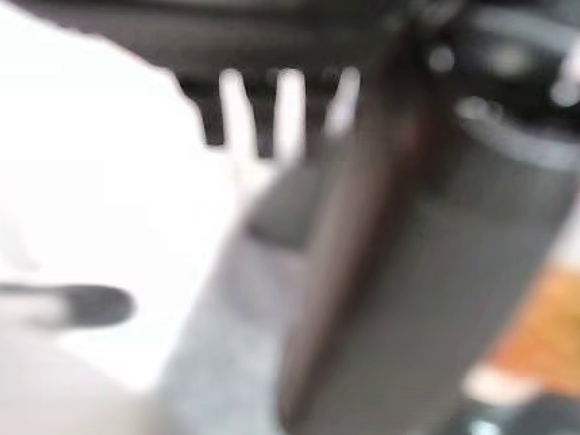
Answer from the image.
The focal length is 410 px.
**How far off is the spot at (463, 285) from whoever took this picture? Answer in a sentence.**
I'd estimate 63 millimeters.

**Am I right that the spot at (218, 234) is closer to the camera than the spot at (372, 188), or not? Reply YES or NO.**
NO.

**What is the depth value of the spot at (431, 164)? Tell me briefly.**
Approximately 54 millimeters.

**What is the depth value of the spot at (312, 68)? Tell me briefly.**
63 millimeters or so.

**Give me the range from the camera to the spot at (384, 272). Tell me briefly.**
Roughly 66 millimeters from the viewpoint.

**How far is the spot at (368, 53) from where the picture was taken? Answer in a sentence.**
That's 59 millimeters.

